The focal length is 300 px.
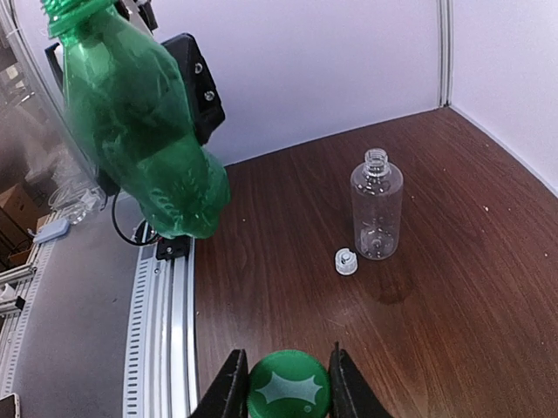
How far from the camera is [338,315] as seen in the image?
38.0 centimetres

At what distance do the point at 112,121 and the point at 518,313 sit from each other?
1.562 feet

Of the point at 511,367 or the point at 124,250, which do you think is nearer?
the point at 511,367

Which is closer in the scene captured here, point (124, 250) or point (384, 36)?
point (124, 250)

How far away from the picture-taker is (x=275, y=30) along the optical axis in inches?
22.07

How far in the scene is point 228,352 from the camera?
37.1 centimetres

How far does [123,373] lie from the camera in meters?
0.364

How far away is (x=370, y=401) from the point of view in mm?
60

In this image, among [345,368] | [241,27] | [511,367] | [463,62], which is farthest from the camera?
[463,62]

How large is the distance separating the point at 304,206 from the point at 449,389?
1.273ft

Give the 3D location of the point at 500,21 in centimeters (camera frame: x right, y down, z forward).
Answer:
(46.5, -39.8, 42.3)

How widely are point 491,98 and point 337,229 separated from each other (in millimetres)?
508

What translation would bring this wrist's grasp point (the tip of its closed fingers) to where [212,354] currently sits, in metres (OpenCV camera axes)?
(-0.101, 0.152, 0.280)

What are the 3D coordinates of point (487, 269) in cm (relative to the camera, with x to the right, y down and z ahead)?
(30.6, 9.3, 36.3)

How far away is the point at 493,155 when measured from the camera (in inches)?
20.88

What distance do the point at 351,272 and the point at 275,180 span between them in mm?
277

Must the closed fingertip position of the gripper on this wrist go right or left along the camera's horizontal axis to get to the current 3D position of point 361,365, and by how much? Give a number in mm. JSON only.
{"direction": "right", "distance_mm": 95}

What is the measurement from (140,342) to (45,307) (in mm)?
319

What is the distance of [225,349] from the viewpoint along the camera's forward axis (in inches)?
14.74

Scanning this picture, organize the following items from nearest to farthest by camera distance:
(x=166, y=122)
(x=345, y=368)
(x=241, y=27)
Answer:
(x=345, y=368)
(x=166, y=122)
(x=241, y=27)

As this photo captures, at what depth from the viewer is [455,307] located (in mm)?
341

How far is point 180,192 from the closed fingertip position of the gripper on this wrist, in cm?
9.6

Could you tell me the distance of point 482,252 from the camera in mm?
386

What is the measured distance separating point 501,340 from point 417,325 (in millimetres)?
124

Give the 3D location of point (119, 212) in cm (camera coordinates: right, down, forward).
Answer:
(-41.7, 1.2, 67.4)

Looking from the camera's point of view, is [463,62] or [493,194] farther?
[463,62]

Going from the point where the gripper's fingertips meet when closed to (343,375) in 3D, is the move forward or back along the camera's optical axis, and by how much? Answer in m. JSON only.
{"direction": "back", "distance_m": 0.018}
